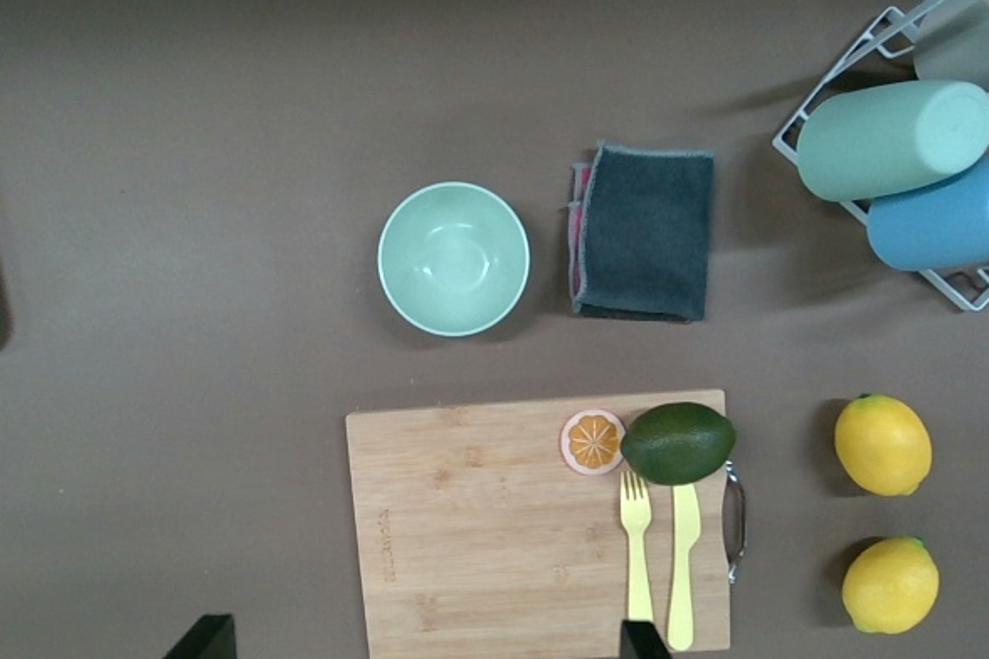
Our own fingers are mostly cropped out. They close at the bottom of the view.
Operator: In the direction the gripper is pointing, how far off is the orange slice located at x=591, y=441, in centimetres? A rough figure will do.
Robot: Approximately 40 centimetres
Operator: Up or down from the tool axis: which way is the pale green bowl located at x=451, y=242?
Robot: Up
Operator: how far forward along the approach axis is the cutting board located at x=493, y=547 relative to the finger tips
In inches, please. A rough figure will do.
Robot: Approximately 16 inches
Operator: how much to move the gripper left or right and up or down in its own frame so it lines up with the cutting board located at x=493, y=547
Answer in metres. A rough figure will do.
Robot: Right by 0.03 metres / down by 0.12 metres
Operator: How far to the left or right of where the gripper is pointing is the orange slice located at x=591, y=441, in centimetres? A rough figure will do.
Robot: Right by 11 centimetres
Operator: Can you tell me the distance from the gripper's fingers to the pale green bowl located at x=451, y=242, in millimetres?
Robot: Approximately 431 millimetres
